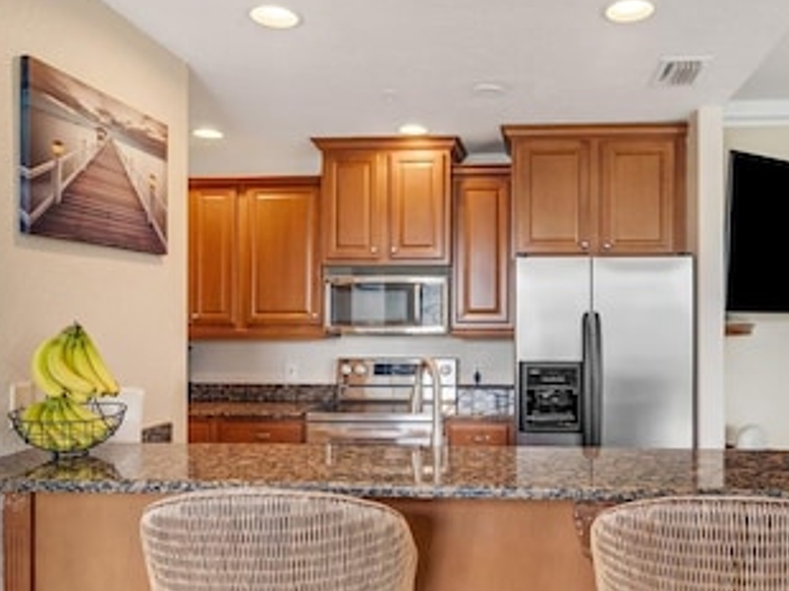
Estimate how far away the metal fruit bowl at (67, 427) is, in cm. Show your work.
Opposite edges: (8, 418), (124, 418)
True size ≈ 28.5 cm
Size in the image = 124 - 8 = 116 px
Focal length ≈ 740 px
Distance = focal length * true size / size in the image = 740 * 28.5 / 116 = 181.8 cm
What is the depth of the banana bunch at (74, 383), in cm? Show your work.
Opposite edges: (43, 341), (104, 443)
True size ≈ 29.6 cm
Size in the image = sqrt((104 - 43)^2 + (443 - 341)^2) = 119 px
Distance = focal length * true size / size in the image = 740 * 29.6 / 119 = 184.1 cm
